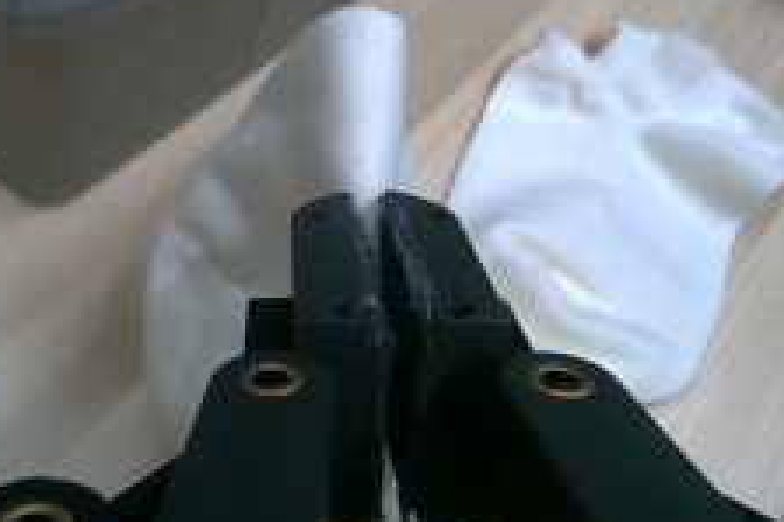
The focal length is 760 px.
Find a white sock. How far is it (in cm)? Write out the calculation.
Pixel: (631, 148)
Opposite edges: (476, 127), (728, 249)
Apparent size = √((728 − 476)² + (249 − 127)²) = 280 px
True size ≈ 8.5 cm
Depth = focal length × true size ÷ apparent size = 760 × 8.5 ÷ 280 = 23.1 cm
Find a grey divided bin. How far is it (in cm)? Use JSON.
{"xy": [26, 12], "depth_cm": 12.0}
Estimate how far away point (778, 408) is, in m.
0.204
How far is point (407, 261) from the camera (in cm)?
8.8
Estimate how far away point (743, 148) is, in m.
0.239
